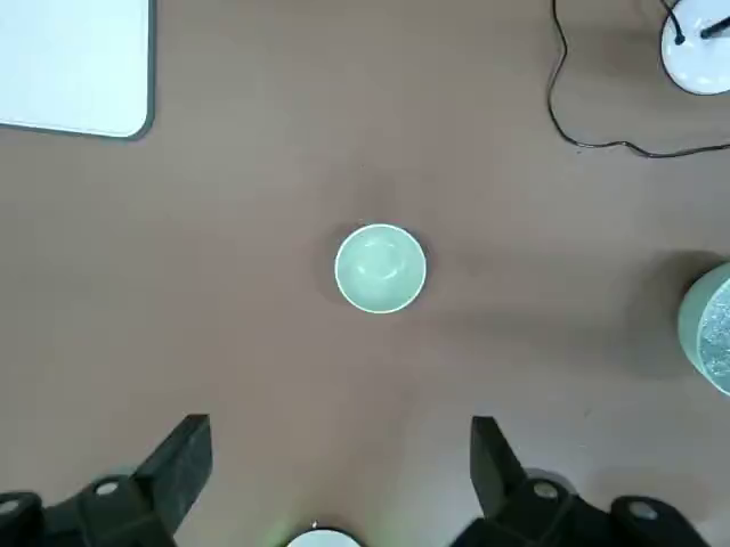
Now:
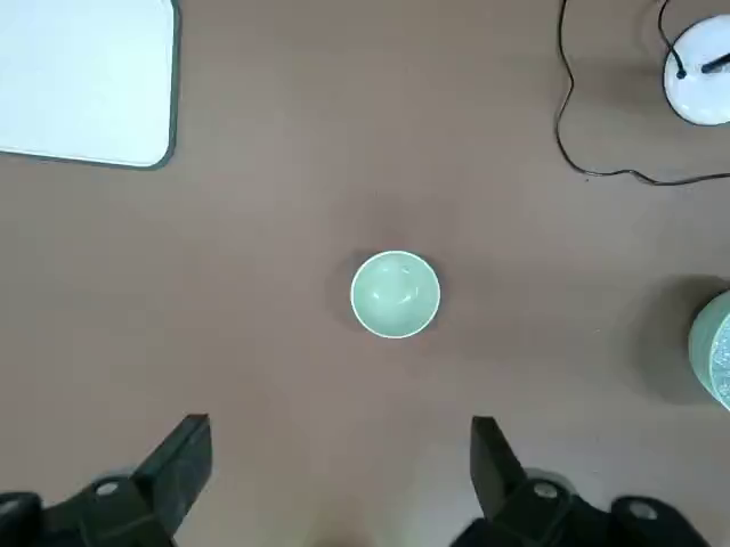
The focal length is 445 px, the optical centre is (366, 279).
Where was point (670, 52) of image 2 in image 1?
[668, 16]
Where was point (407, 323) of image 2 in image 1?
[393, 297]
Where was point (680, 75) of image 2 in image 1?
[678, 41]
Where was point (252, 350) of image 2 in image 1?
[237, 325]
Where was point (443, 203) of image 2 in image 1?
[430, 175]
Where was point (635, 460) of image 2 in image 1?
[622, 437]
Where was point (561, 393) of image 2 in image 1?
[549, 370]
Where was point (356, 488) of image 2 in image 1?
[342, 462]
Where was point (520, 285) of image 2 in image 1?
[509, 260]
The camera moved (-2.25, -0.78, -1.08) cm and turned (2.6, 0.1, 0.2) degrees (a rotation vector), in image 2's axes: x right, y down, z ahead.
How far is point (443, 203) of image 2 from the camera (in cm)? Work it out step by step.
Same point in image 1: (430, 175)
Lens distortion: small
Corrected for the turn = (430, 175) rotated by (-2.6, -0.1, -0.2) degrees = (428, 196)
Disparity in x = 428 - 443 = -15 px
Pixels from centre = 428 - 366 = 62 px
Depth = (focal length * move right - pixels from centre * move ahead) / disparity = (445 * (-2.25) - 62 * (-1.08)) / (-15) = (-1001.25 - (-66.96)) / (-15) = -934.29 / (-15) = 62.3 cm
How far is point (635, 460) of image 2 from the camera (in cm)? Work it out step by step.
Same point in image 1: (622, 437)
Lens distortion: small
Corrected for the turn = (622, 437) rotated by (-2.6, -0.1, -0.2) degrees = (626, 459)
Disparity in x = 626 - 635 = -9 px, too small to triangulate
Estimated depth: about 69.0 cm
